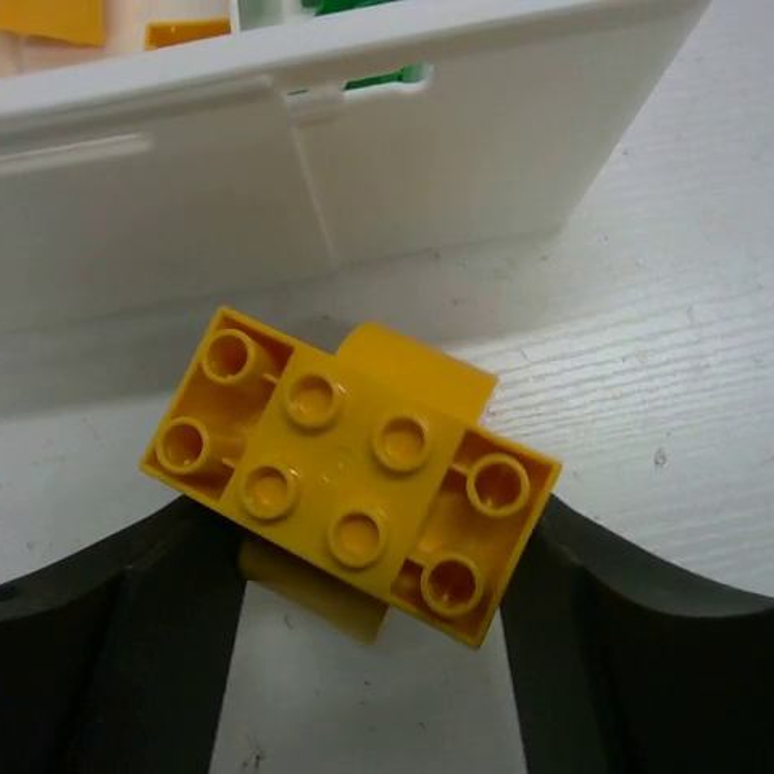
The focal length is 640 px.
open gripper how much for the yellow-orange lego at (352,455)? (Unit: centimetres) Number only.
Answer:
4.1
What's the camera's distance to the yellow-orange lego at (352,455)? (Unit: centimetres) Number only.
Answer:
10.1
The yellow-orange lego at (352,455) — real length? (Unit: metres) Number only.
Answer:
0.063
